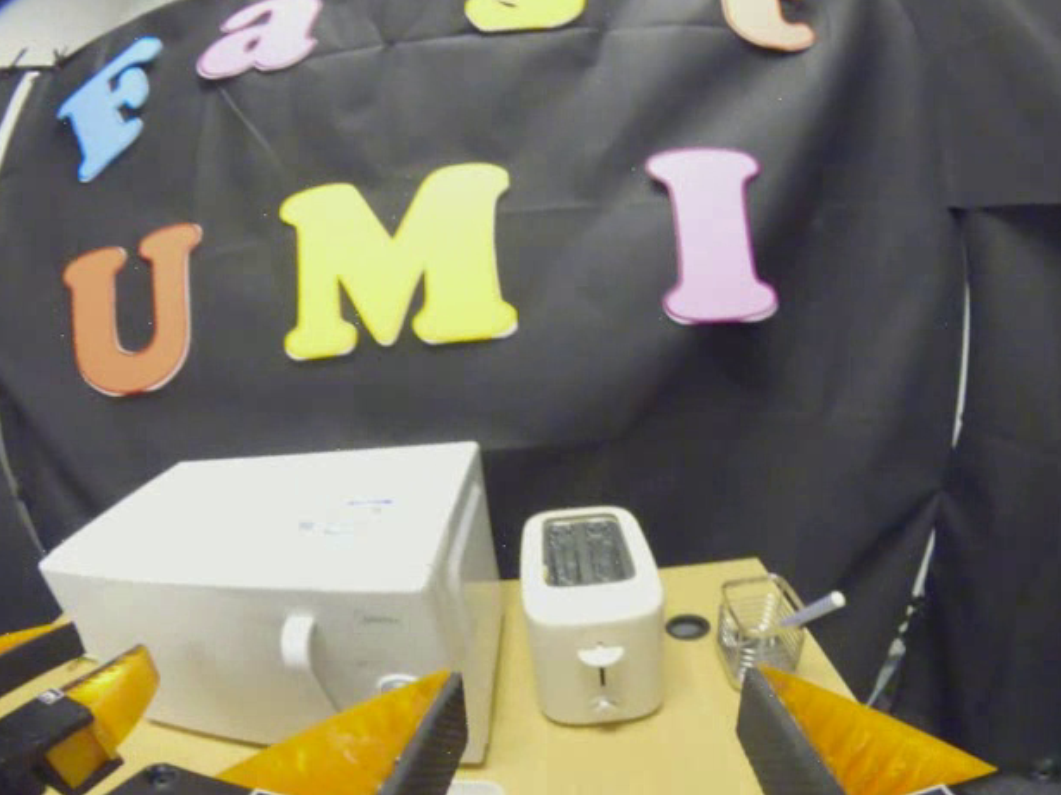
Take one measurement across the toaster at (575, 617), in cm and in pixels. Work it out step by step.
True span ≈ 12.2 cm
Endpoints: (525, 617), (665, 617)
Span in pixels = 665 - 525 = 140 px
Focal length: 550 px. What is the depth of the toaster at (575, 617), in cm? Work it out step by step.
Distance from the camera = focal length * true span / span in pixels = 550 * 12.2 / 140 = 47.9 cm
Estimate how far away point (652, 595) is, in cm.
46.7
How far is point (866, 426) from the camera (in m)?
0.816
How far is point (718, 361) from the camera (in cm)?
79.2
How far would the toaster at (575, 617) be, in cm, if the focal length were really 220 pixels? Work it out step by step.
Distance from the camera = focal length * true span / span in pixels = 220 * 12.2 / 140 = 19.2 cm
